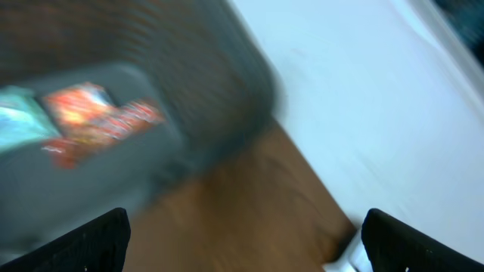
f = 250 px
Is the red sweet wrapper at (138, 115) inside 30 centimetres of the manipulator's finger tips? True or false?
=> False.
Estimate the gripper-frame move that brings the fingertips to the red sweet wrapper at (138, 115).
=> 18.8 centimetres to the left, 8.8 centimetres down and 33.8 centimetres forward.
